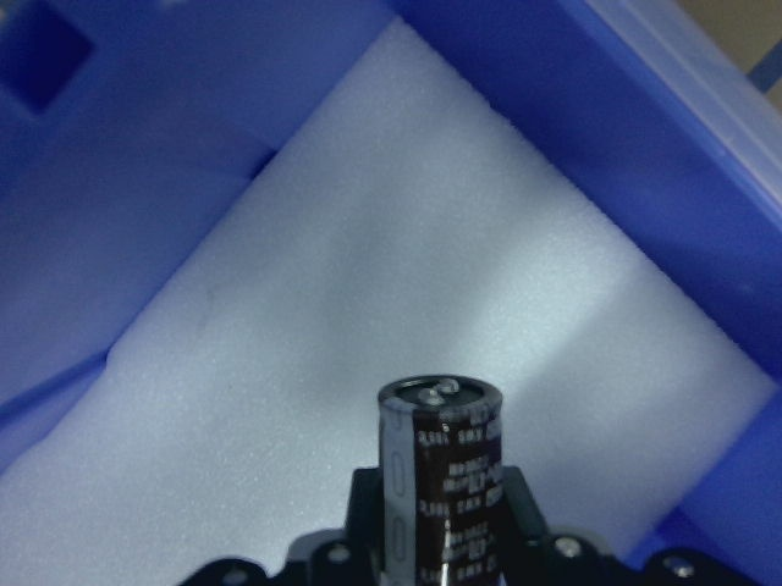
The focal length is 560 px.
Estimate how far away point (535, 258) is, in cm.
22.5
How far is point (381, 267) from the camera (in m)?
0.222
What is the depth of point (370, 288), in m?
0.223
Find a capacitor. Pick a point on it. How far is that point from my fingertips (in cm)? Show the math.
Where the fingertips would meet: at (436, 501), depth: about 16.0 cm
Capacitor: at (441, 448), depth: about 13.3 cm
Ahead = object depth - fingertip depth = 13.3 - 16.0 = -2.7 cm
Right of the fingertips: about -0.1 cm
Down from the fingertips: about -2.3 cm
Total distance = sqrt(ahead^2 + right^2 + down^2) = sqrt((-2.7)^2 + (-0.1)^2 + (-2.3)^2) = 3.5 cm
